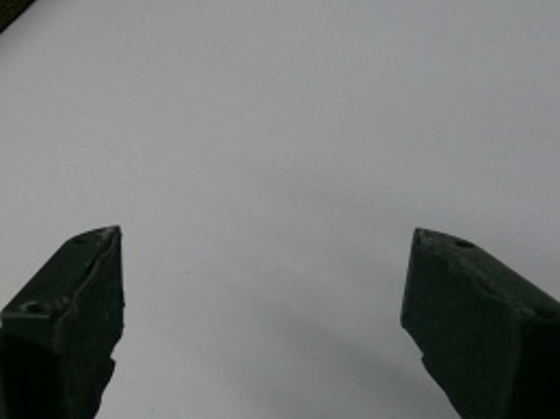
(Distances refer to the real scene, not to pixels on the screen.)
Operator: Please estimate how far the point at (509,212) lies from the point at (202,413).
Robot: approx. 5.5 in
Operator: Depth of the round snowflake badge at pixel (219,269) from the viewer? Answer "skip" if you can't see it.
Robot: skip
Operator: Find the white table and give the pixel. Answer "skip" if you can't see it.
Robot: (301,102)
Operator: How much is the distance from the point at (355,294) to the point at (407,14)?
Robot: approx. 6.6 in
